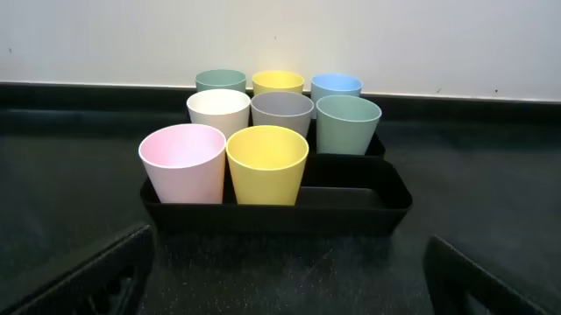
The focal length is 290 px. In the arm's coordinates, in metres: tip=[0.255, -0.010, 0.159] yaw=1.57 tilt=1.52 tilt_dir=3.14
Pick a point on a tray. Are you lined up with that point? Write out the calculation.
Tray: at (351, 197)
Going straight down, the gripper lands: below the picture
Offset right in the picture ~ 0.082 m
Offset up in the picture ~ 0.200 m
Picture right, in the arm's axes = (cos(yaw), sin(yaw)) = (cos(1.57), sin(1.57)) = (0.001, 1.000)
Picture up, in the arm's axes = (-sin(yaw), cos(yaw)) = (-1.000, 0.001)
Move = offset right * picture right + offset up * picture up = 0.082 * (0.001, 1.000) + 0.200 * (-1.000, 0.001) = (-0.200, 0.082) m
Goal = tip + move = (0.255, -0.010) + (-0.200, 0.082) = (0.055, 0.072) m
Length of the move = sqrt((-0.200)**2 + 0.082**2) = 0.216 m
Lined up (within 0.02 m)? 0.216 >= 0.02, so no
